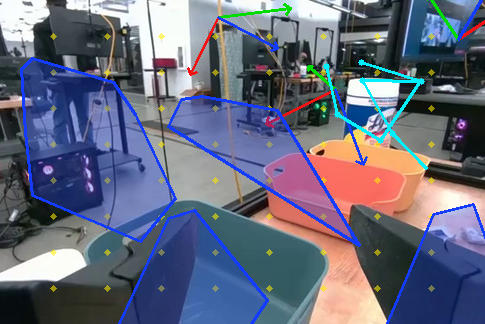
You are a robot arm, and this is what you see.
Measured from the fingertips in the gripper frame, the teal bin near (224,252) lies 3.6 cm to the left, 16.0 cm down and 19.3 cm forward.
